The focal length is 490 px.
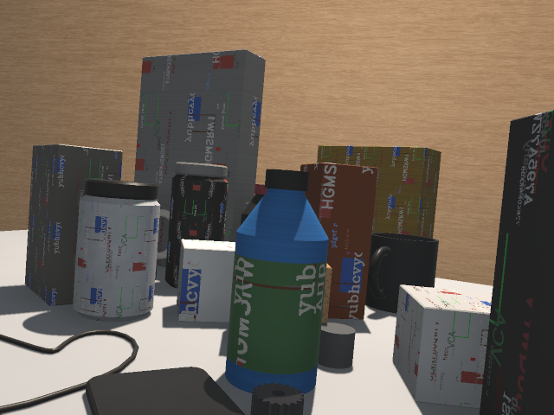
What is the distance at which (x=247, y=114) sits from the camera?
0.677 meters

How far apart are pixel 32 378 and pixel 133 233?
0.516 ft

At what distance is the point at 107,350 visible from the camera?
0.366 metres

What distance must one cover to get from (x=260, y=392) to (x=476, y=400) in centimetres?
14.8

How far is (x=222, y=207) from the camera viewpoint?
59.8 centimetres

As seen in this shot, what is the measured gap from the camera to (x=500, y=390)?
29.4 centimetres

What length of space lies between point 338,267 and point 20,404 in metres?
0.329

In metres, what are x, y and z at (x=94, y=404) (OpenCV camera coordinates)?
(-0.100, 0.108, 0.265)

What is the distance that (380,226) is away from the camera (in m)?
0.689

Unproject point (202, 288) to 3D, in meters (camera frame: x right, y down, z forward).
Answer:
(-0.070, 0.076, 0.461)

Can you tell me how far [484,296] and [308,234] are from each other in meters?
0.160

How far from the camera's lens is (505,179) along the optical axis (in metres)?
0.308

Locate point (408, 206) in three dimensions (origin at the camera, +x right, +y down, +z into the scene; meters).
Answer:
(0.174, -0.002, 0.666)

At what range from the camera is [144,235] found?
0.444 metres

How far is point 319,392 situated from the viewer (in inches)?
12.98

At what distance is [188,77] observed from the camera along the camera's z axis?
0.704 metres

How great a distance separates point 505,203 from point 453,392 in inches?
5.03

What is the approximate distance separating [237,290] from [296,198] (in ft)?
0.239
